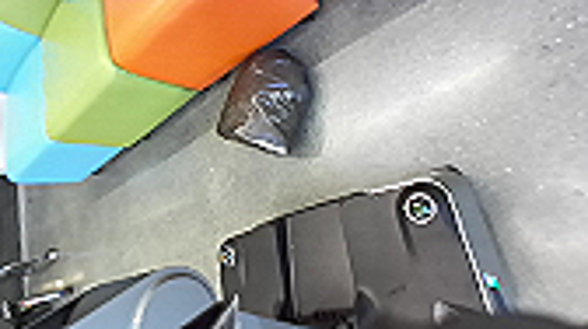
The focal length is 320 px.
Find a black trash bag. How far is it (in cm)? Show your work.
Position in the image: (271, 96)
Edges: (251, 143), (286, 55)
Apparent span = sqrt((286 - 251)^2 + (143 - 55)^2) = 95 px
Real span: about 29.5 cm
Distance from the camera = focal length * real span / apparent span = 320 * 29.5 / 95 = 99.4 cm
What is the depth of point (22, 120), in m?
1.47
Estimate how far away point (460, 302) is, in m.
0.53
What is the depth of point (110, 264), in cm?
181.3
